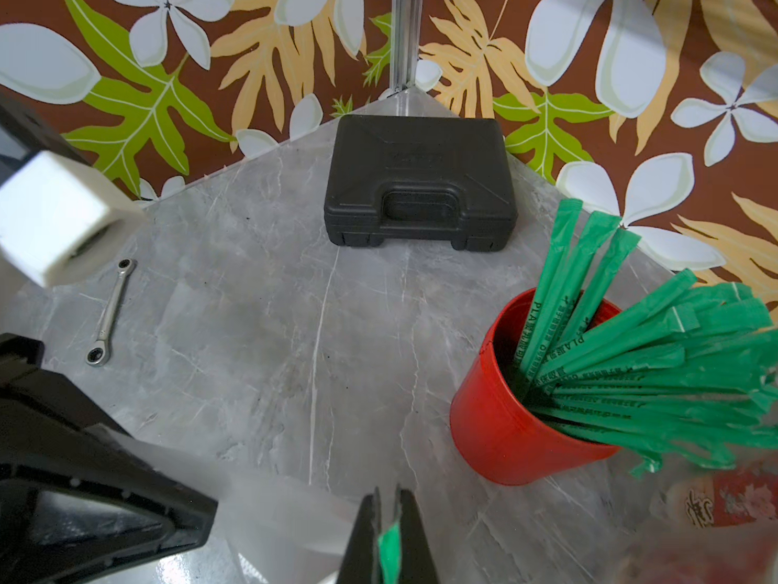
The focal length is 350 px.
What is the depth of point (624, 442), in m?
0.173
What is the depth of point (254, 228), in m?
0.486
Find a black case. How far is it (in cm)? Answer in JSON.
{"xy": [417, 173], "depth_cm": 43.9}
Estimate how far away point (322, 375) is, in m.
0.382
